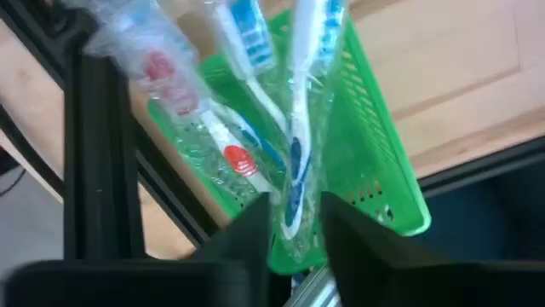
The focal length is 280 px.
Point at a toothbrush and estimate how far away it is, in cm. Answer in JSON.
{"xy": [241, 26], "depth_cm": 11.7}
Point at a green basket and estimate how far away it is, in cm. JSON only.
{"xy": [371, 179], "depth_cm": 22.0}
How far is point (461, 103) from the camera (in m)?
0.20
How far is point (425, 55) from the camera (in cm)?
18.6
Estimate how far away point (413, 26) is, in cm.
17.8
